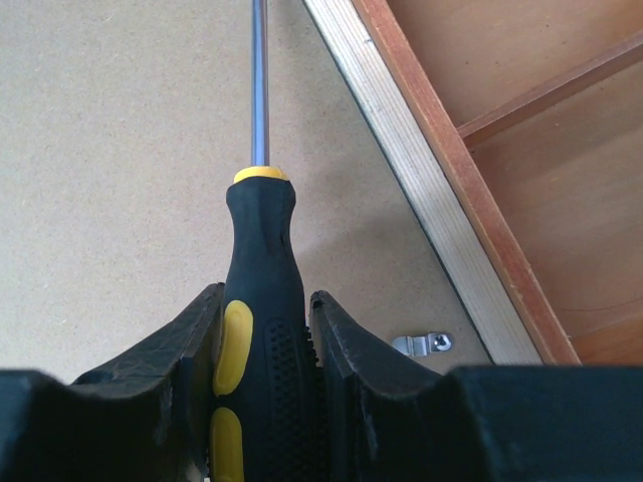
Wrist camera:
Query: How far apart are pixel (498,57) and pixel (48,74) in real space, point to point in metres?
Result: 0.205 m
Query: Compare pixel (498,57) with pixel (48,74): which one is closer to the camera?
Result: Pixel (498,57)
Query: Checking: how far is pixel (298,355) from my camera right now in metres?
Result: 0.105 m
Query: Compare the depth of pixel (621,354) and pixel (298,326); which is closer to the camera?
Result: Pixel (298,326)
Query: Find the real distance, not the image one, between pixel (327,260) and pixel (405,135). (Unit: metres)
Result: 0.058 m
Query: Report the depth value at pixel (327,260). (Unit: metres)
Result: 0.181 m
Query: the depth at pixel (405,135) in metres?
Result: 0.162 m
